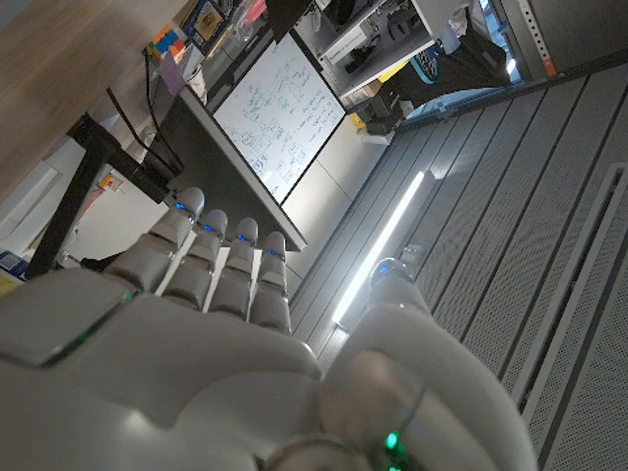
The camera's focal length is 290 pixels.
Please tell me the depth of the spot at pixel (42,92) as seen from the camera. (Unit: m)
The depth is 0.29 metres.
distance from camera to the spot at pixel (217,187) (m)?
It's 0.63 metres away.
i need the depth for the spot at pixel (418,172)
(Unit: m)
It's 2.39 metres away.
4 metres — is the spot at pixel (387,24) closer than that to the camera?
yes
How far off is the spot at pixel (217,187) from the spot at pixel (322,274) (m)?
About 1.94 metres, straight-line.
